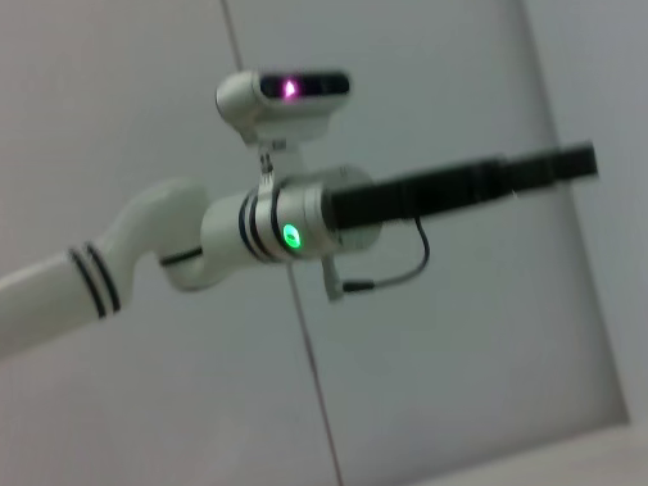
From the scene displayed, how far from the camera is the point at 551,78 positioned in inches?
38.62

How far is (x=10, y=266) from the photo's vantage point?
0.919 metres

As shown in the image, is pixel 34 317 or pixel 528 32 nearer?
pixel 34 317

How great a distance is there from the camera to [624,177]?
0.883 m

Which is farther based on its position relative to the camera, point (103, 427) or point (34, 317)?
point (103, 427)

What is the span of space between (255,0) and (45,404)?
0.547 m

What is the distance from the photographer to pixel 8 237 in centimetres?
92.1

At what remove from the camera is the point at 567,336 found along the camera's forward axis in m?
1.009

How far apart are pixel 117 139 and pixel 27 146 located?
102mm

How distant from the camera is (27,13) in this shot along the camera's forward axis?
0.935 m

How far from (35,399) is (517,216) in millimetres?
632

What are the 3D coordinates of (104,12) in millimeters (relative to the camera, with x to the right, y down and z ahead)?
(-263, -278, 948)

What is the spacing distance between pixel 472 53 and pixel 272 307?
41.8 cm

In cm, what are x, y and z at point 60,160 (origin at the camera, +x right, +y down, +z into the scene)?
(-31.2, -9.7, 93.3)

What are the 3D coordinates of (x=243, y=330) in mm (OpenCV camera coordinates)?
(-99, 107, 952)

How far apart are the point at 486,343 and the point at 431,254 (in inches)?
5.32

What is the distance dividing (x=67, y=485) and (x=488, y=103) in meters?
0.696

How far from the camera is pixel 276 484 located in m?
0.944

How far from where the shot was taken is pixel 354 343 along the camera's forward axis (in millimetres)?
974

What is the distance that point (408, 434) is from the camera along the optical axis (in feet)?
3.211

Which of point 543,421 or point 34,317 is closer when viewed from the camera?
point 34,317
